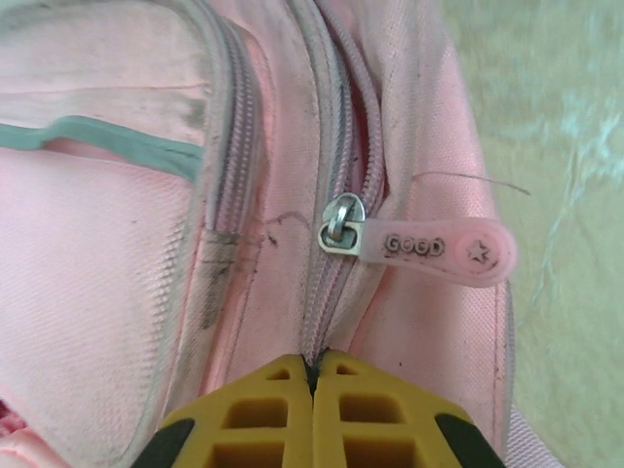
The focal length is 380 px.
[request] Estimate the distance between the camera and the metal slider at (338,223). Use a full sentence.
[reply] From the lens, the metal slider at (338,223) is about 96 mm away.
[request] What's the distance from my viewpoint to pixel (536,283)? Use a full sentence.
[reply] Seen from the camera, pixel (536,283) lies at a depth of 134 mm.
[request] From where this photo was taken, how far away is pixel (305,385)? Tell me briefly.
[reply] The depth of pixel (305,385) is 74 mm.
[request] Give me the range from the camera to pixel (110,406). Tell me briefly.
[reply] In camera coordinates, pixel (110,406) has a depth of 130 mm.
